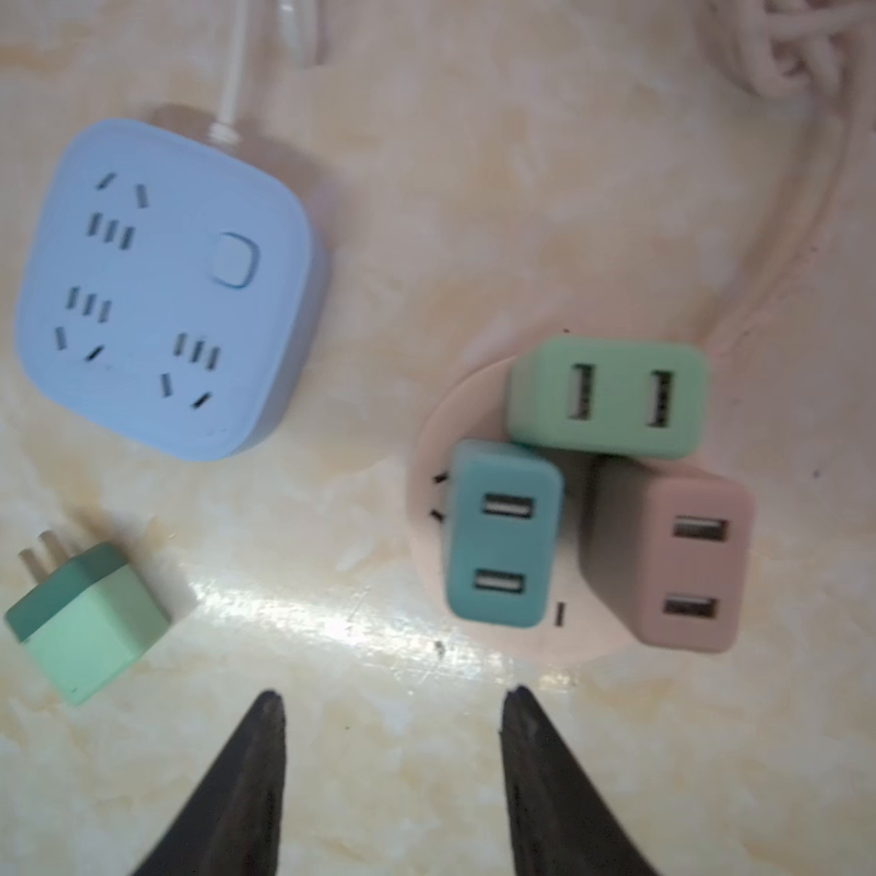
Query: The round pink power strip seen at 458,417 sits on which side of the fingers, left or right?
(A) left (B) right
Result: (B) right
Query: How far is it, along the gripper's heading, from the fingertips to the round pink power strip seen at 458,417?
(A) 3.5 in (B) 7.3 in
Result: (A) 3.5 in
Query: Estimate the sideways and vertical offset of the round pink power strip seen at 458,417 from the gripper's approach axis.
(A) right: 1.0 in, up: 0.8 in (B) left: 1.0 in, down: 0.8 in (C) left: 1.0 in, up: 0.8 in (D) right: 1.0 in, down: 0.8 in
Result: (A) right: 1.0 in, up: 0.8 in
